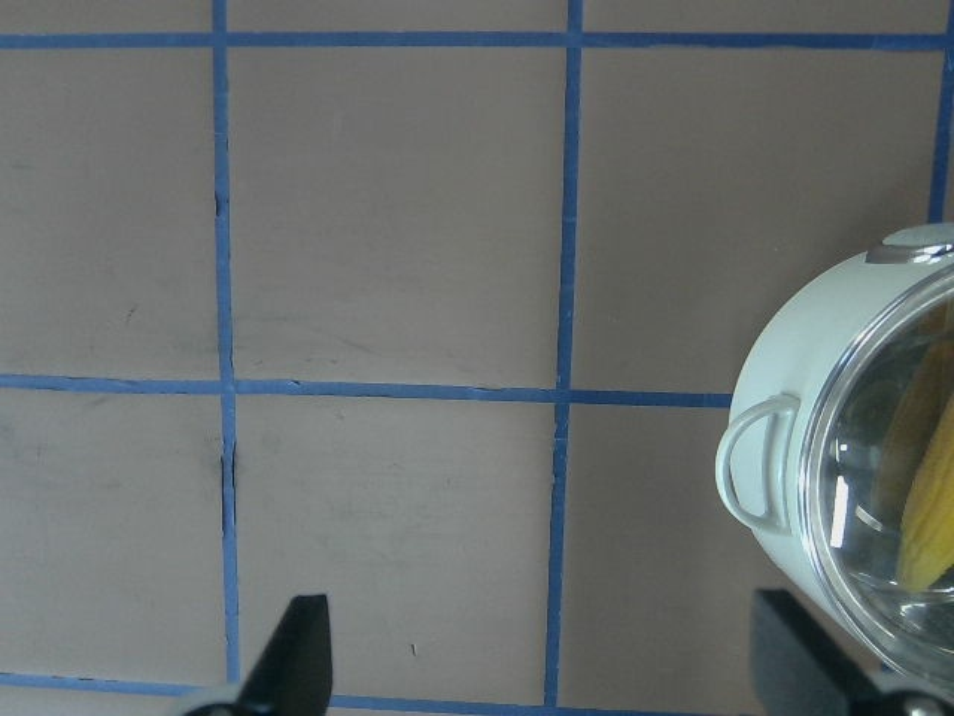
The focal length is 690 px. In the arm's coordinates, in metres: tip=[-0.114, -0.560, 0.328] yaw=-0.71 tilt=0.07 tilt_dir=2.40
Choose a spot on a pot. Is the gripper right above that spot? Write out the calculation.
Pot: pixel (826, 506)
Going straight down, the gripper lands at: (529, 394)
Gap right in the picture ≈ 0.148 m
Gap up in the picture ≈ -0.035 m
Picture right, in the arm's axes = (cos(yaw), sin(yaw)) = (cos(-0.71), sin(-0.71)) = (0.758, -0.652)
Picture up, in the arm's axes = (-sin(yaw), cos(yaw)) = (0.652, 0.758)
Move = gap right × picture right + gap up × picture up = 0.148 × (0.758, -0.652) + (-0.035) × (0.652, 0.758) = (0.089, -0.123) m
Goal = tip + move = (-0.114, -0.560) + (0.089, -0.123) = (-0.025, -0.683) m
Length of the move = √(0.089² + (-0.123)²) = 0.152 m
Lined up (within 0.02 m)? 0.152 ≥ 0.02, so no
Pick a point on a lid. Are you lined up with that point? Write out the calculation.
Lid: pixel (875, 488)
Going straight down, the gripper lands at: (529, 394)
Gap right in the picture ≈ 0.218 m
Gap up in the picture ≈ -0.053 m
Picture right, in the arm's axes = (cos(yaw), sin(yaw)) = (cos(-0.71), sin(-0.71)) = (0.758, -0.652)
Picture up, in the arm's axes = (-sin(yaw), cos(yaw)) = (0.652, 0.758)
Move = gap right × picture right + gap up × picture up = 0.218 × (0.758, -0.652) + (-0.053) × (0.652, 0.758) = (0.131, -0.182) m
Goal = tip + move = (-0.114, -0.560) + (0.131, -0.182) = (0.017, -0.742) m
Length of the move = √(0.131² + (-0.182)²) = 0.224 m
Lined up (within 0.02 m)? 0.224 ≥ 0.02, so no
